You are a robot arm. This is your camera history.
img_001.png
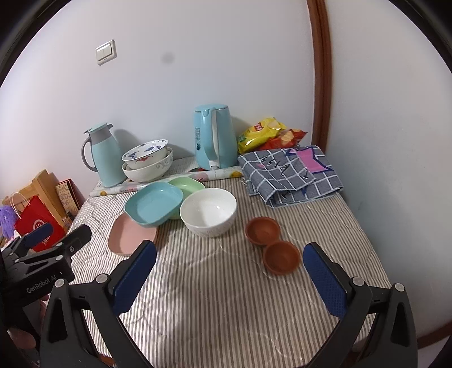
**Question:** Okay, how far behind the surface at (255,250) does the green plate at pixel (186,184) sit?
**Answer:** 0.170 metres

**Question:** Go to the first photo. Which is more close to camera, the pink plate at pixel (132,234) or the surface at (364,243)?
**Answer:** The surface at (364,243)

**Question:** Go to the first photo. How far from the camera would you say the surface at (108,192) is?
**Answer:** 0.531 metres

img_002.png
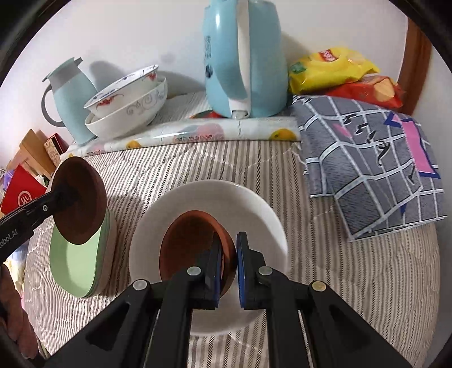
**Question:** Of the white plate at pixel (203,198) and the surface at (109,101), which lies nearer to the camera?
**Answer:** The white plate at pixel (203,198)

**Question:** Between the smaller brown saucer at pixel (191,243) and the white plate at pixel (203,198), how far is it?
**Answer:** 0.041 metres

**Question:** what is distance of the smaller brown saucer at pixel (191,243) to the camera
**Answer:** 0.135 metres

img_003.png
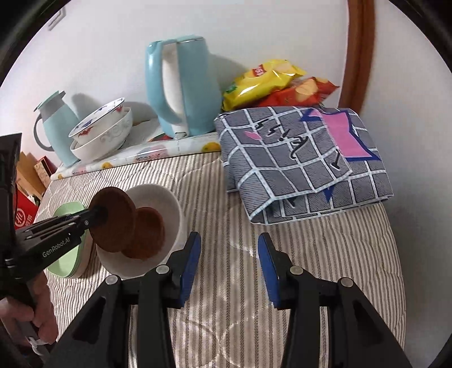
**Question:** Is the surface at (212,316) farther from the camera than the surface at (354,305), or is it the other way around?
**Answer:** The surface at (212,316)

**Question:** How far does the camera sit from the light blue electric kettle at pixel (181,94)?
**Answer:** 0.260 metres

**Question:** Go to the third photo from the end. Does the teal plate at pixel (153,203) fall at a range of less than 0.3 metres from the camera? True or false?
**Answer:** False

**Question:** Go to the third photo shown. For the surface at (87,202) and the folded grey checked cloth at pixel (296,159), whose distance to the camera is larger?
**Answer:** The surface at (87,202)

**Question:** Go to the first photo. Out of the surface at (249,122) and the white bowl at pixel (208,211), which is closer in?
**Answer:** The white bowl at pixel (208,211)

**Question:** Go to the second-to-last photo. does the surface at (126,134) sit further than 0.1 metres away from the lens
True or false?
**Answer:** True

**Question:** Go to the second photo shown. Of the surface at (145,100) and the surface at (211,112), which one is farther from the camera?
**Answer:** The surface at (211,112)

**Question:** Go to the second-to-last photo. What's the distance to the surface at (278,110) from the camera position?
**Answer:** 0.259 metres

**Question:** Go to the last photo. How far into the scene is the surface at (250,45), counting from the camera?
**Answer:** 0.303 metres

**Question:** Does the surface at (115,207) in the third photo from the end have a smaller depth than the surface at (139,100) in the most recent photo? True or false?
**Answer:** False

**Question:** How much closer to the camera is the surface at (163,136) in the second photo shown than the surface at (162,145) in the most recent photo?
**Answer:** 0.054 metres

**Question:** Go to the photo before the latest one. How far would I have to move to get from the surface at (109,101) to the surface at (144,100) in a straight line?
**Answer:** 0.066 metres

